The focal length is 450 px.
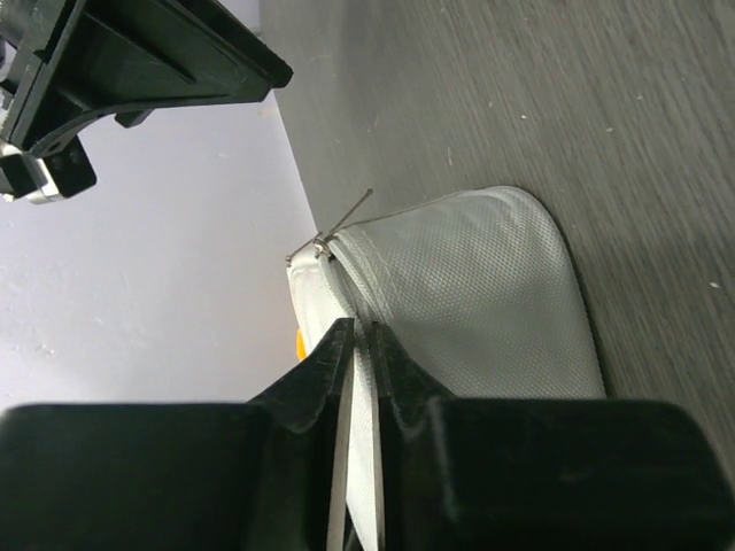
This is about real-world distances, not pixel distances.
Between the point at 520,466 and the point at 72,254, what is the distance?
81.7 centimetres

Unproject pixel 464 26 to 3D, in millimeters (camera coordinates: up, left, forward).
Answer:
(113, -44, 201)

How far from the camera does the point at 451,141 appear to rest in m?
0.241

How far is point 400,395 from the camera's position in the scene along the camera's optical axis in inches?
3.32

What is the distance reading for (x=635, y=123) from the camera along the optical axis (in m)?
0.132

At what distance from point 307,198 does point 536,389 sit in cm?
65.4

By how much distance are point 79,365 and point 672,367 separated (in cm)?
75.6

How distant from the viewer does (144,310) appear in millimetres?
703

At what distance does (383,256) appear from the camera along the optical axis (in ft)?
0.527

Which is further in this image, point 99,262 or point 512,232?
point 99,262

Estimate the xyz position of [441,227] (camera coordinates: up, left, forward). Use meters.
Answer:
(0.019, -0.029, 0.176)

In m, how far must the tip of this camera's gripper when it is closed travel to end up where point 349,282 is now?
0.019

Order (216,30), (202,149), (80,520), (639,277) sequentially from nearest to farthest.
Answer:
(80,520) → (639,277) → (216,30) → (202,149)

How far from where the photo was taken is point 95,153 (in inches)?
28.81

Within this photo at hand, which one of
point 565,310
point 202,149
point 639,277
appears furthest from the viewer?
point 202,149

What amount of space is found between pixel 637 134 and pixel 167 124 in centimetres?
79.3

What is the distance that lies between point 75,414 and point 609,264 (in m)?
0.165

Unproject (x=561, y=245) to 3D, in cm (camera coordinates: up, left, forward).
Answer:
(1.3, -7.5, 17.4)

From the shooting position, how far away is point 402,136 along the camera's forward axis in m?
0.302

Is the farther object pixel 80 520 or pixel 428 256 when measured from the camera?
pixel 428 256

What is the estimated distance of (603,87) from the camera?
14.0cm

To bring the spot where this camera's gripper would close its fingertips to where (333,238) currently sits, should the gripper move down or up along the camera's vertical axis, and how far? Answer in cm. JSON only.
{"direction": "up", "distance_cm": 3.2}

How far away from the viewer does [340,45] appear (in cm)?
37.3

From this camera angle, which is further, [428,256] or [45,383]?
[45,383]

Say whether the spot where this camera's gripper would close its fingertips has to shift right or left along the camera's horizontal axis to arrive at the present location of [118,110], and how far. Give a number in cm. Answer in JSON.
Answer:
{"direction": "left", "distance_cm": 11.8}

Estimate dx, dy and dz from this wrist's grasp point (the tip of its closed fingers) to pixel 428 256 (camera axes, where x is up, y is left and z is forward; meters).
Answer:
(0.025, -0.025, 0.015)
